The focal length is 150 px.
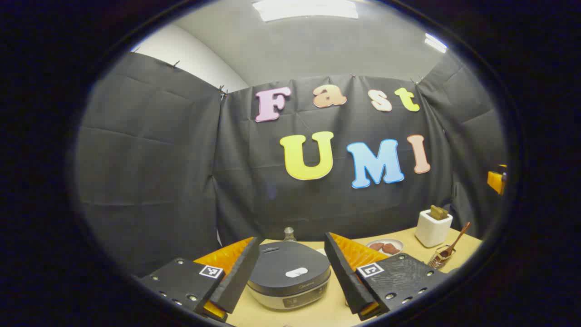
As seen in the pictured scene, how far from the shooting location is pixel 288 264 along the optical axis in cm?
30.8

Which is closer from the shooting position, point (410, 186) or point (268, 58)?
point (410, 186)

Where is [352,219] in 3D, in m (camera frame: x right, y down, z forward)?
(0.393, 0.392, 0.803)

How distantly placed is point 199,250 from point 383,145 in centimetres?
152.2

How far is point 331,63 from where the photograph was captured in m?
2.063

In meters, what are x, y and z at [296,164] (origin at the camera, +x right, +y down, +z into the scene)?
(0.039, -0.008, 0.950)

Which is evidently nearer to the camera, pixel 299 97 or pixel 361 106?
pixel 361 106

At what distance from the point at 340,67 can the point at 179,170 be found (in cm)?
312.2

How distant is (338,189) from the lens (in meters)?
0.862

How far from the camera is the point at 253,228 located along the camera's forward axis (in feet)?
3.134

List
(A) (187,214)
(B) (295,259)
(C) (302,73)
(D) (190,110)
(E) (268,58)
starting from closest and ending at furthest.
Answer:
(B) (295,259) → (A) (187,214) → (D) (190,110) → (E) (268,58) → (C) (302,73)

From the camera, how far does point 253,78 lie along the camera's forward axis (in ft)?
8.805

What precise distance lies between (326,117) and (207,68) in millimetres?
2300

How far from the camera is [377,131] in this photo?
865 millimetres

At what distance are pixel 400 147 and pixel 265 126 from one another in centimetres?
103.2

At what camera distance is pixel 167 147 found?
2.232ft

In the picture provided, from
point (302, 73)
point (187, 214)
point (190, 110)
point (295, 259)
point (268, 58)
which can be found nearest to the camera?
point (295, 259)

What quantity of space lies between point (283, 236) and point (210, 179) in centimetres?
74.2

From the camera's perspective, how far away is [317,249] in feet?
2.091

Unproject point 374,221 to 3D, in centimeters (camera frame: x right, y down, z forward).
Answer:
(54.3, 41.7, 76.2)

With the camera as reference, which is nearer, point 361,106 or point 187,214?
point 187,214

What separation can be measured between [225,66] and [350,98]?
272.2cm

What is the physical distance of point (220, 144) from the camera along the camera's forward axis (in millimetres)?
1120
